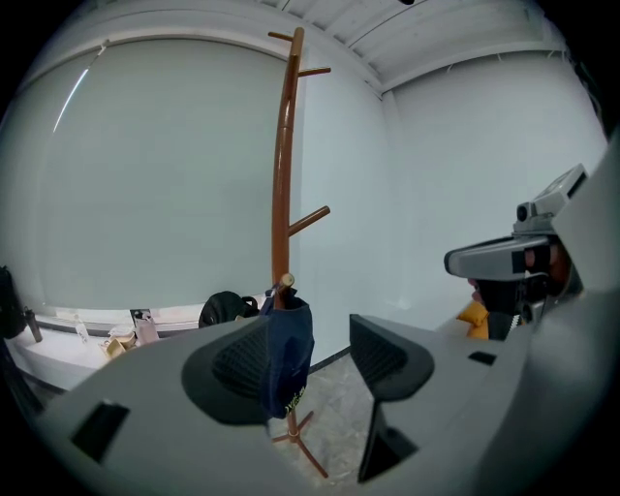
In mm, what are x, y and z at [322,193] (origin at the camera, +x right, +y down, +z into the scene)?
(61, -303, 783)

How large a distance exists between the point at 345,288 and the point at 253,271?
0.593 metres

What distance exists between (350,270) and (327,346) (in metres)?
0.560

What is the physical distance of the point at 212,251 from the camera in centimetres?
67.7

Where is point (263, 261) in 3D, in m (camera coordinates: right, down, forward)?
(-0.286, 0.081, 0.840)

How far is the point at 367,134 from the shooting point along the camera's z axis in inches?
38.77

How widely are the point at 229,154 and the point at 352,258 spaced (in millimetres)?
972

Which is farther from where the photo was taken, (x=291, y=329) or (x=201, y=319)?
(x=201, y=319)

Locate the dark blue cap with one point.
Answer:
(290, 357)

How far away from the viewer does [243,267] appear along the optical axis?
2.546ft

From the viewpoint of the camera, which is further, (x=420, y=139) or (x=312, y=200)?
(x=420, y=139)

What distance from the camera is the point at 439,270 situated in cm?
96.7

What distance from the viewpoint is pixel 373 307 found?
1.158m

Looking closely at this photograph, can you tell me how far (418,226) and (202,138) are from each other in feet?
5.419

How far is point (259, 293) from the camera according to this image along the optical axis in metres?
0.840

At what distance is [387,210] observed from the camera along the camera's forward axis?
1163 mm

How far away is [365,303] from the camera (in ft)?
3.570

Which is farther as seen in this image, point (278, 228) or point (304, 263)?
point (304, 263)
